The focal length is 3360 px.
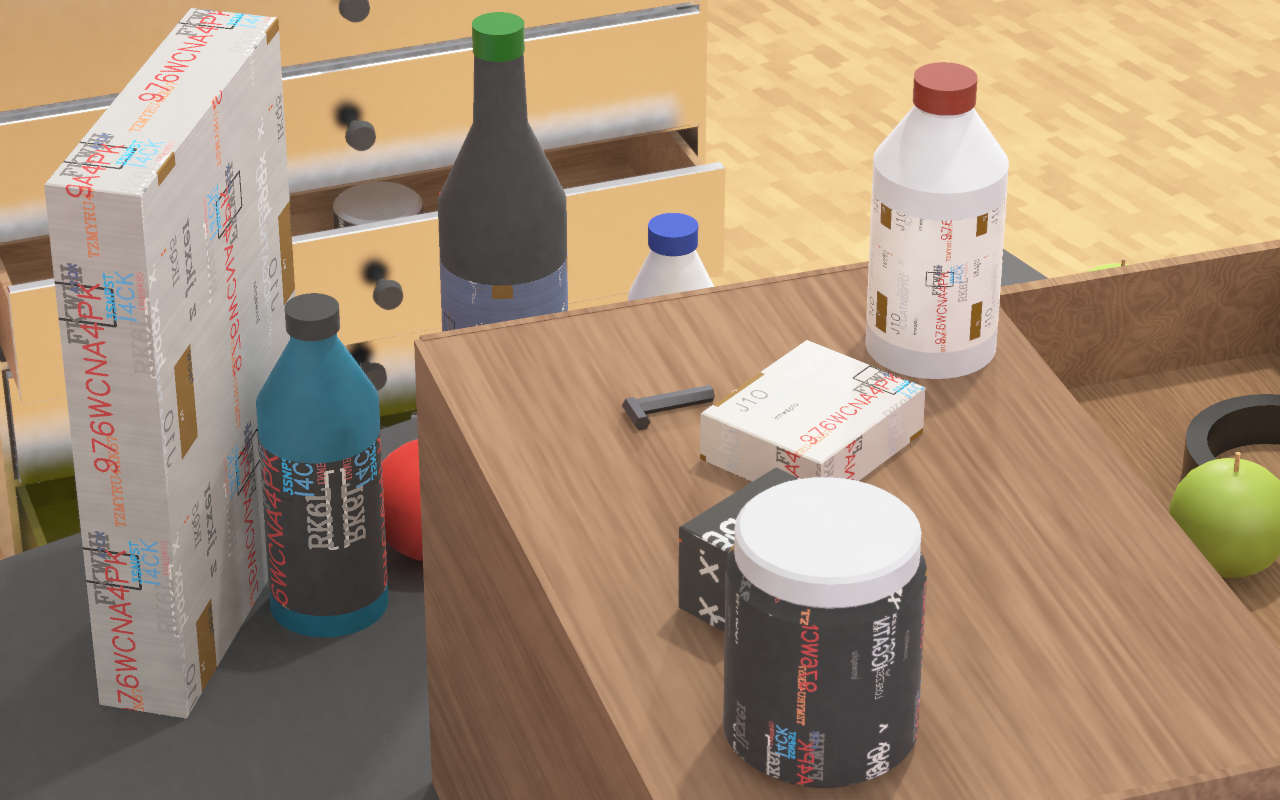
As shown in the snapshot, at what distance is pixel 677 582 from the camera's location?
4.883 ft

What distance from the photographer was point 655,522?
152.8 cm

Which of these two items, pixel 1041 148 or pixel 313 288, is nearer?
pixel 313 288

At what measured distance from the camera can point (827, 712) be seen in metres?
1.338

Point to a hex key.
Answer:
(665, 403)

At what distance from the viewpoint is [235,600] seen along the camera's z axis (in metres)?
1.914

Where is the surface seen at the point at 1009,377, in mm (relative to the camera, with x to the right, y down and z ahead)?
(180, -11, 1634)

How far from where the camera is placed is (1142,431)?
1756mm

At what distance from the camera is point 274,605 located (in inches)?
76.10

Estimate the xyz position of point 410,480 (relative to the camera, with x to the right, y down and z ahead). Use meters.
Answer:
(-0.133, 0.047, 1.948)

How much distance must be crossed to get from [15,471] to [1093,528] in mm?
1753

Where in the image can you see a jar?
(824,632)

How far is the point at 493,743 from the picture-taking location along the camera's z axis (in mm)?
1642

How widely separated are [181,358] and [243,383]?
0.108 m

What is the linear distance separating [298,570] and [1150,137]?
2223 mm

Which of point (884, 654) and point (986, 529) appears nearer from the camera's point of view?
point (884, 654)

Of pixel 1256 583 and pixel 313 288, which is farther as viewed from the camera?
pixel 313 288

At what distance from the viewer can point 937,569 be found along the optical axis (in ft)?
4.912

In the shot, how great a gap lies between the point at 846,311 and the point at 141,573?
41.6 cm
